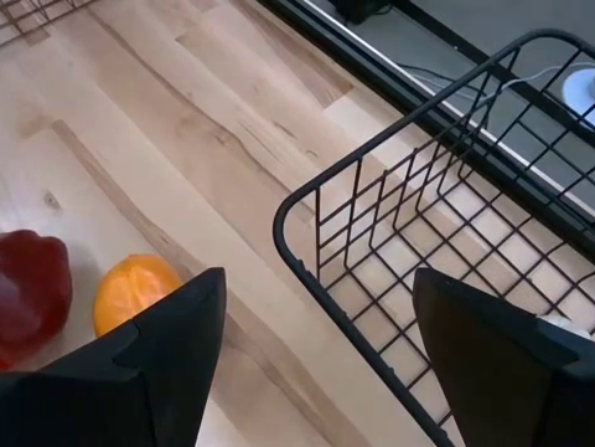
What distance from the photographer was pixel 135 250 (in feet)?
0.993

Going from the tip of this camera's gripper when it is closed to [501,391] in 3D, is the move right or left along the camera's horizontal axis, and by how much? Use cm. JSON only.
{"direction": "right", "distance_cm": 2.7}

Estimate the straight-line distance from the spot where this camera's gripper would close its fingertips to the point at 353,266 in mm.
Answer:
193

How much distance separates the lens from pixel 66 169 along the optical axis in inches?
12.93

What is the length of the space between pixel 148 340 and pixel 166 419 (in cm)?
1.4

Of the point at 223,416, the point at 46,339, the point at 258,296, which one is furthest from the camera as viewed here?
the point at 258,296

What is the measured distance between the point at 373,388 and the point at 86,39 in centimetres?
40.7

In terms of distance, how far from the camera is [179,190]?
324 mm

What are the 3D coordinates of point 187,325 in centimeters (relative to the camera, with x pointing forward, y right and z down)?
(7.5, -2.1, 1.9)

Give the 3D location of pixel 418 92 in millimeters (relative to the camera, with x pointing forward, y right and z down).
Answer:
(348, 105, -113)

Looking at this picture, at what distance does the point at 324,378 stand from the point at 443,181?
6.83 inches

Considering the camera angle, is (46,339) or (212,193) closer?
(46,339)

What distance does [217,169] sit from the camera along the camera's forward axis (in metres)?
0.333

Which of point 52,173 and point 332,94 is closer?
point 52,173

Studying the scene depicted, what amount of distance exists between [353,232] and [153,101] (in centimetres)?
21.5

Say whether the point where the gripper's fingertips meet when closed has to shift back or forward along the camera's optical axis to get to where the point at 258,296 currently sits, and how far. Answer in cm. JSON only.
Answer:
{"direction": "forward", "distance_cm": 18.2}

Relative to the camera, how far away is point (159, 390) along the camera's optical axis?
64 mm

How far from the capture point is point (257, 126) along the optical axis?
352 millimetres

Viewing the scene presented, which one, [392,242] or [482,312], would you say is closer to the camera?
[482,312]

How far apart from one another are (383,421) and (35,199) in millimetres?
309

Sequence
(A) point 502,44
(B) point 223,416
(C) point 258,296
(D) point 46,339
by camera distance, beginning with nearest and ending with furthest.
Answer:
(D) point 46,339
(B) point 223,416
(C) point 258,296
(A) point 502,44

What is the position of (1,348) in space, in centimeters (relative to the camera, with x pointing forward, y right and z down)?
(22.2, -16.6, 7.0)

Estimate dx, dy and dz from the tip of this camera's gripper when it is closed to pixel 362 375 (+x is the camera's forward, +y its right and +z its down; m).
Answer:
(0.162, 0.035, 0.084)

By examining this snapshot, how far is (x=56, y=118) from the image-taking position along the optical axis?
349mm

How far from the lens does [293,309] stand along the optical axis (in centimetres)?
28.8

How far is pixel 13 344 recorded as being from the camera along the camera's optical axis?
0.224 metres
